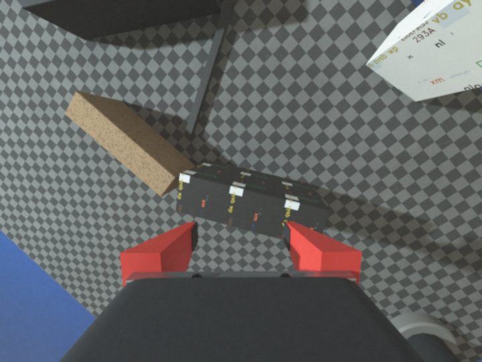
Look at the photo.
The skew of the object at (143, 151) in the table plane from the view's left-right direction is 41°.
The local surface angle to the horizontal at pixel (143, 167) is 0°.
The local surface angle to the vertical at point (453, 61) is 0°.
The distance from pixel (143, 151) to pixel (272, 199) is 6.3 inches.
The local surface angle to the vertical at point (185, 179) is 89°.
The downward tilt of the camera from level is 74°.
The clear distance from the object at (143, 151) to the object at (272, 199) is 0.7 inches.
